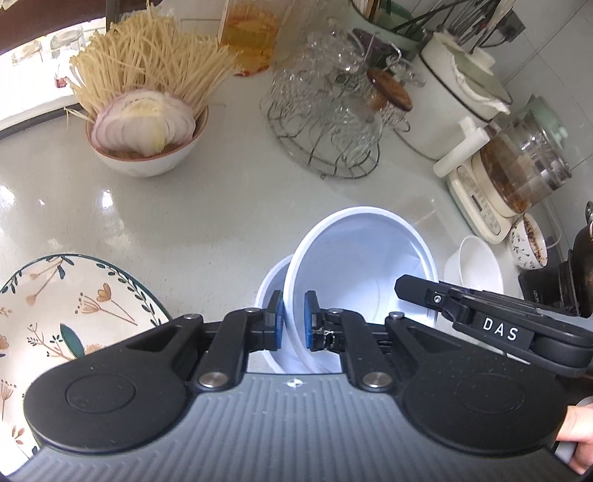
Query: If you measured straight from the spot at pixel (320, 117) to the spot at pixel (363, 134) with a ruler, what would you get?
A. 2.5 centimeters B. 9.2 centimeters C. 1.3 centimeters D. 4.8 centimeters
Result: D
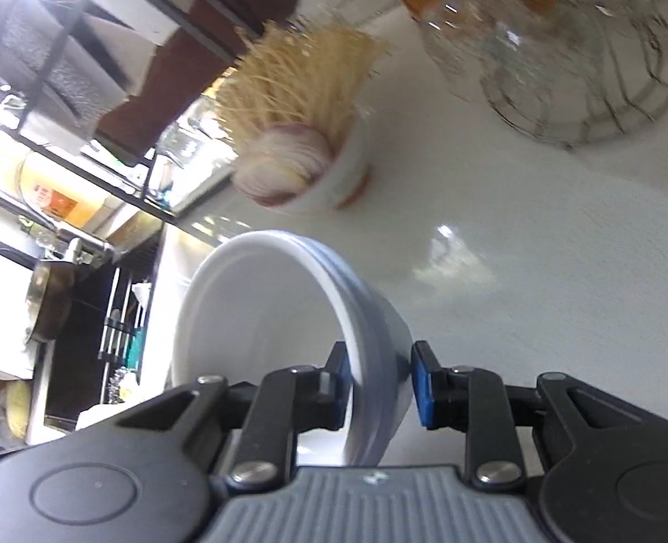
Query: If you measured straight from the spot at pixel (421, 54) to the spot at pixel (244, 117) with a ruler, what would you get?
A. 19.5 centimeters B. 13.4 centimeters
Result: A
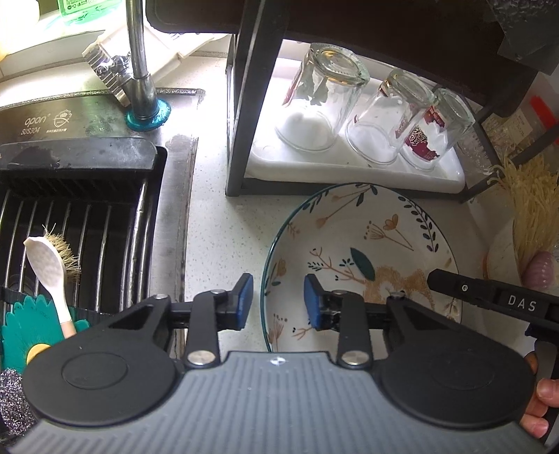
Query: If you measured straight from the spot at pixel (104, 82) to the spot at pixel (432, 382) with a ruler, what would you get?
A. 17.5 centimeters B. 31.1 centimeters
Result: B
